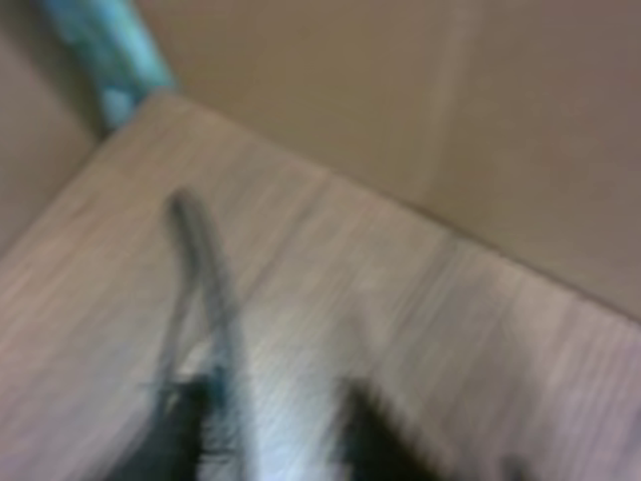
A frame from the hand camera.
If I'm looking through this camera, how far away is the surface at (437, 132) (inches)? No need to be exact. 8 inches
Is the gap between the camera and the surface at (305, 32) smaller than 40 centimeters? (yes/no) yes
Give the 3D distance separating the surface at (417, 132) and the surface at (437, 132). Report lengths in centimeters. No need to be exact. 1 centimeter
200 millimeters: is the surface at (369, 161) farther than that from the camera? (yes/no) yes
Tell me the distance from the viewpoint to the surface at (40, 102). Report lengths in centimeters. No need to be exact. 26 centimeters
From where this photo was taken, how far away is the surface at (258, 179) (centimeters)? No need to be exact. 30 centimeters
